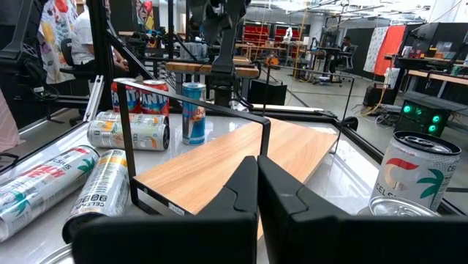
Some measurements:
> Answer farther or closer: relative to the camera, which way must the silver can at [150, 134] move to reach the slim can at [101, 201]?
Closer.
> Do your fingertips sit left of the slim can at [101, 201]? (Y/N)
N.
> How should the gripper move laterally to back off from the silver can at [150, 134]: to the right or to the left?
Right.
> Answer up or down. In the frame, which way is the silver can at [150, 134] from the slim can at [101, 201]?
Up.
